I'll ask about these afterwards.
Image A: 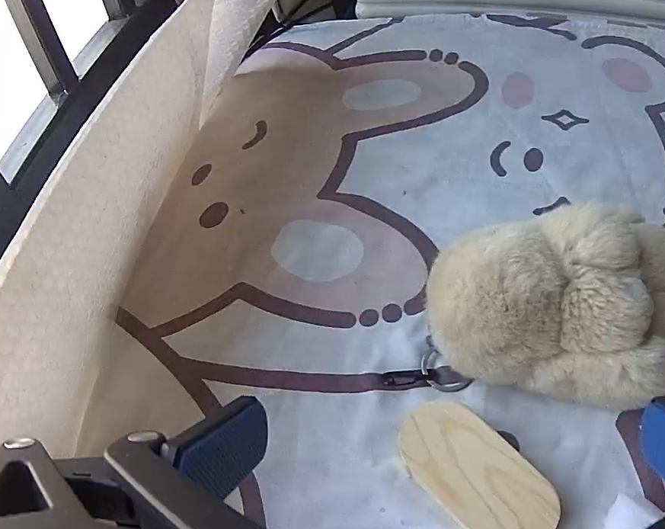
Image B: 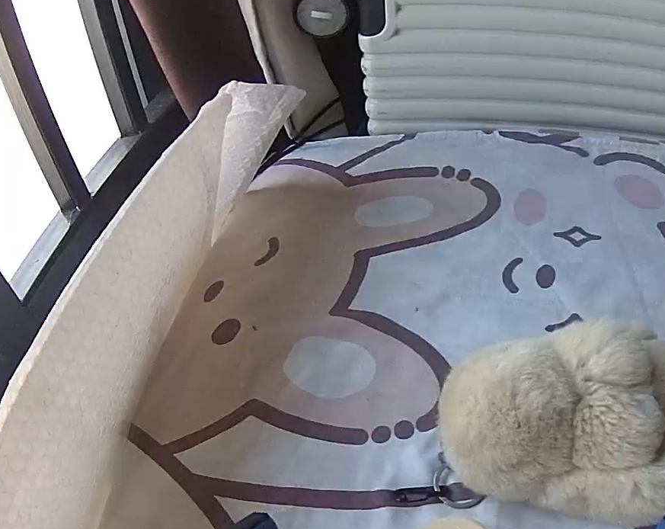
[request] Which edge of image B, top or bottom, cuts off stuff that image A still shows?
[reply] Bottom.
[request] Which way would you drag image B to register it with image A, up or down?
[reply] Up.
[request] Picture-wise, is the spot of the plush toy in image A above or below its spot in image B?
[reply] Above.
